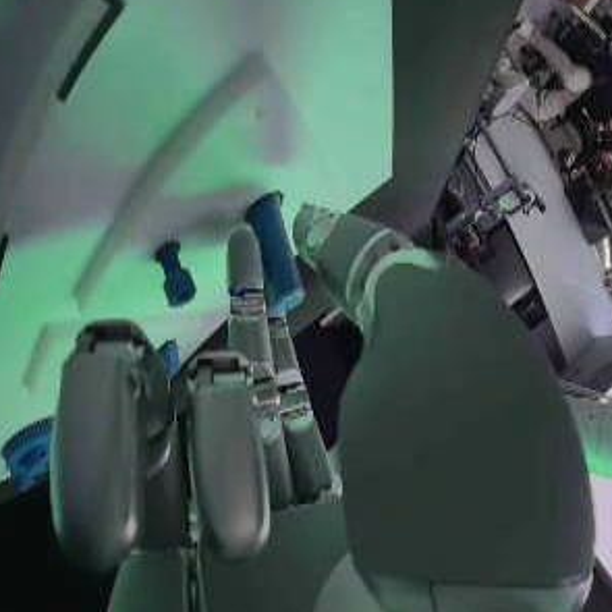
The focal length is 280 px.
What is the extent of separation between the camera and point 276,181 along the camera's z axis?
0.442 ft

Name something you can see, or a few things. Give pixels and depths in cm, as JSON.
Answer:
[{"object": "blue peg", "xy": [272, 245], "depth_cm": 12.9}]

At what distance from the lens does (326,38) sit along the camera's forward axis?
8.3 cm

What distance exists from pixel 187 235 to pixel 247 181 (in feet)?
0.109

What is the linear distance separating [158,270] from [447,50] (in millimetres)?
176

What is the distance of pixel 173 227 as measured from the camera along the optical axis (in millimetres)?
110

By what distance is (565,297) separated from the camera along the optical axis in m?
2.074

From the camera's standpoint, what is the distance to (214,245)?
14.3 centimetres

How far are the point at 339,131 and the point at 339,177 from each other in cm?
4.1

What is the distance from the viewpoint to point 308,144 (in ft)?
0.417

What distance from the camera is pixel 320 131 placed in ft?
0.412

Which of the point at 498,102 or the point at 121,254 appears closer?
the point at 121,254

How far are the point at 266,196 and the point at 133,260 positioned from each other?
0.218 feet

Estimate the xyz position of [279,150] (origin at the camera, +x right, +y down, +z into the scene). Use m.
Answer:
(-0.013, -0.055, 0.118)

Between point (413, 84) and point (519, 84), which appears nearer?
point (413, 84)

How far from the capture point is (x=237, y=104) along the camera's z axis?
0.280ft

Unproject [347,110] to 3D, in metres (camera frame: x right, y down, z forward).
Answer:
(0.018, -0.076, 0.123)

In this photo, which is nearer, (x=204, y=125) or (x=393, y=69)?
(x=204, y=125)
